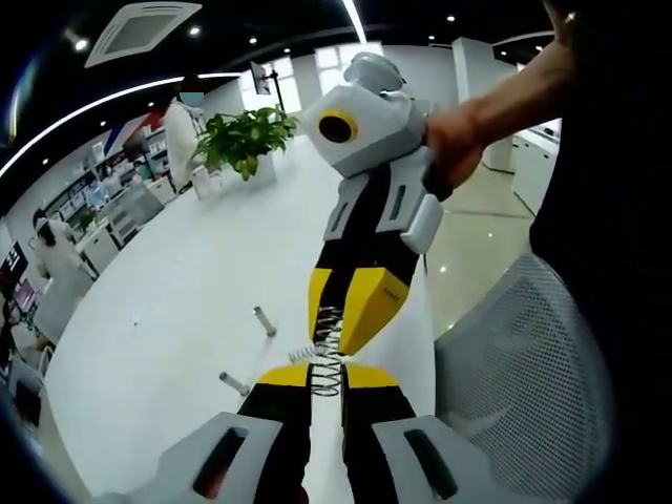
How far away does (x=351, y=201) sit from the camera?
158 millimetres

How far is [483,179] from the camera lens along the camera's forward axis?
2395 mm

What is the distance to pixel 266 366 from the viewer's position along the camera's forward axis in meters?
0.268

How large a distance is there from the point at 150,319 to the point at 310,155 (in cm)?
100.5

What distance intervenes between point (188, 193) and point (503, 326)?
4.575 ft

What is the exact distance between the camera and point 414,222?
0.109 m

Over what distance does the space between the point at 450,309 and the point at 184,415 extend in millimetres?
1339

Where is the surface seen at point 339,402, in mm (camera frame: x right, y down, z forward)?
(11, 163, 221)

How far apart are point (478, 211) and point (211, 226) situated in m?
2.254

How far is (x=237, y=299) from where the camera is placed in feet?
1.216

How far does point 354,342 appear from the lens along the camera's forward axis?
10.8 cm

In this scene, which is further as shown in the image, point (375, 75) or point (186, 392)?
point (186, 392)

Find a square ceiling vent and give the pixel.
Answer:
(142,29)

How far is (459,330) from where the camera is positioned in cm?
22.3

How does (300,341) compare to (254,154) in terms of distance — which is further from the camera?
(254,154)

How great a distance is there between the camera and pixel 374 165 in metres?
0.149

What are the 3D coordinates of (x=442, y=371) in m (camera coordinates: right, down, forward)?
(0.140, 0.137, 0.229)

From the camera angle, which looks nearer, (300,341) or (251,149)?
(300,341)
